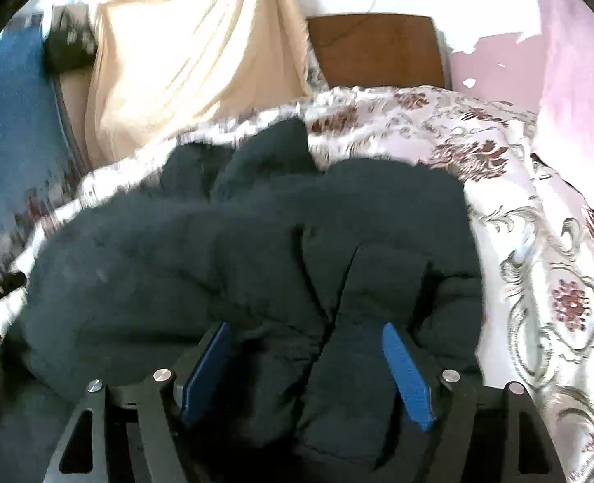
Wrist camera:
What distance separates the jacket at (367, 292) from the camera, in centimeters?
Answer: 12.6cm
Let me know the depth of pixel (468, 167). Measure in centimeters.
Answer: 28.4cm
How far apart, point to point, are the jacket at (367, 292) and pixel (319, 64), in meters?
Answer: 1.353m
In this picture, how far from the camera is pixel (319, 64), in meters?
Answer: 1.087m
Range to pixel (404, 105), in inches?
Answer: 23.0in
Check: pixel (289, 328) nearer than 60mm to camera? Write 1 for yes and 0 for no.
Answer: 0
